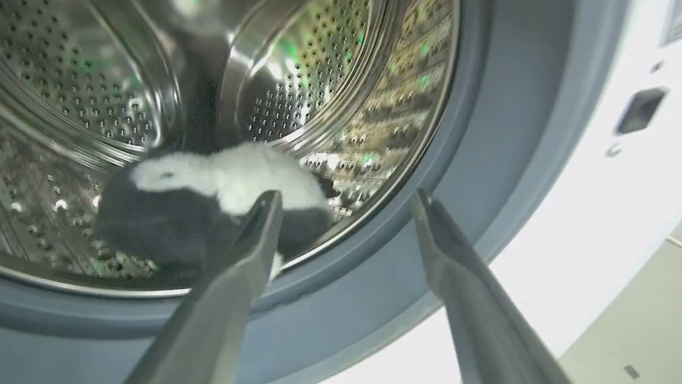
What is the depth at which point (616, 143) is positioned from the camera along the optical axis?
17.1 cm

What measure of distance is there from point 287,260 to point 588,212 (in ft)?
0.694

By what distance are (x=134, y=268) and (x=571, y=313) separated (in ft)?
1.190

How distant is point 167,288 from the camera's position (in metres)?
0.239

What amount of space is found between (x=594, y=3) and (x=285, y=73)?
428 mm

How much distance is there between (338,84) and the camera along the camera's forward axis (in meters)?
0.511

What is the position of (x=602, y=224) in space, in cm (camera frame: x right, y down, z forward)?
(16.8, 2.1, 20.4)

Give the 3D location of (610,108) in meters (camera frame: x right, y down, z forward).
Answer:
(0.133, -0.041, 0.154)

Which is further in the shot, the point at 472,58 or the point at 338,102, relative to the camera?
the point at 338,102

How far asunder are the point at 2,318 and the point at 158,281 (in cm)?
8.7

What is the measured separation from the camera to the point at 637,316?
1.885 ft

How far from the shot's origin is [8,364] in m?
0.161

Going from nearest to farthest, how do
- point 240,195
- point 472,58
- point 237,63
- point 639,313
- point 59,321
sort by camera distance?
point 472,58
point 59,321
point 240,195
point 237,63
point 639,313

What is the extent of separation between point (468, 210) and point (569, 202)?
0.071 metres

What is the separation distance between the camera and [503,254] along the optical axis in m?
0.212

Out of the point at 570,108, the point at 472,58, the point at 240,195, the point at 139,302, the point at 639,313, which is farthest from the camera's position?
the point at 639,313

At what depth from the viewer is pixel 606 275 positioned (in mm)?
248

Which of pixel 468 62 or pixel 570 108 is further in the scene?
pixel 468 62

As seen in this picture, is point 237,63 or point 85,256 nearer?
point 85,256

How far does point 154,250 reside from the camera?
26.8 cm

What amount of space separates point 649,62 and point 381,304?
18.8 cm

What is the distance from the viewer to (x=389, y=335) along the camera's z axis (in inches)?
8.02

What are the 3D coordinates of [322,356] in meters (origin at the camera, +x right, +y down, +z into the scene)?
(-0.011, 0.100, 0.205)
